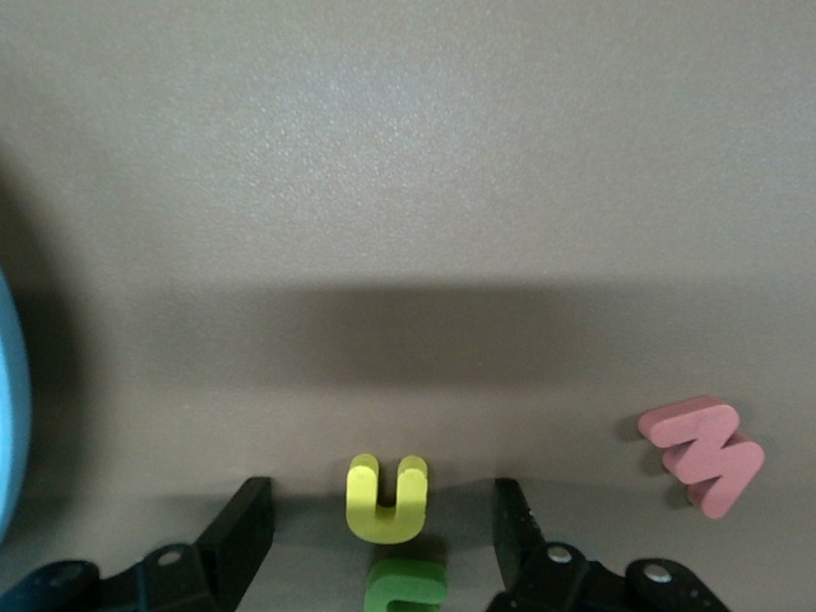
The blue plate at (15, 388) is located 11 cm from the end effector's fingertips.
